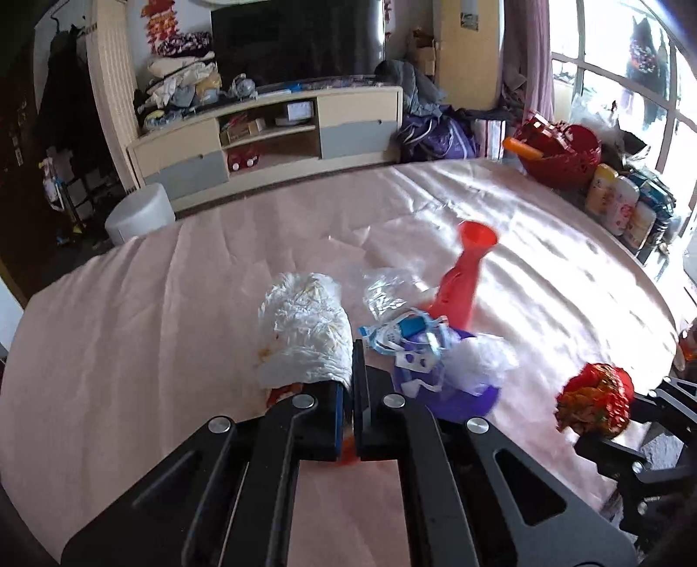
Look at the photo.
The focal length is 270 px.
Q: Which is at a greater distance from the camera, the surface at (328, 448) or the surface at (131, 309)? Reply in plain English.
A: the surface at (131, 309)
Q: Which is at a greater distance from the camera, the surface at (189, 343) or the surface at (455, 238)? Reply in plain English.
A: the surface at (455, 238)
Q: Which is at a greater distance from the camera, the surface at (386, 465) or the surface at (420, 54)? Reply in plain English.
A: the surface at (420, 54)
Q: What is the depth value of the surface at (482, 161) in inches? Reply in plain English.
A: 18.7 inches from the camera.
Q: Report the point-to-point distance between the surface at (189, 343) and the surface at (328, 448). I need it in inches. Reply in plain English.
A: They're about 7.3 inches apart.
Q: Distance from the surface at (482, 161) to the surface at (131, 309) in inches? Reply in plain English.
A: They're about 25.3 inches apart.
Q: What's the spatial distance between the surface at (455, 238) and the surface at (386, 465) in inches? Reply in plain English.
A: Somewhere around 9.5 inches.
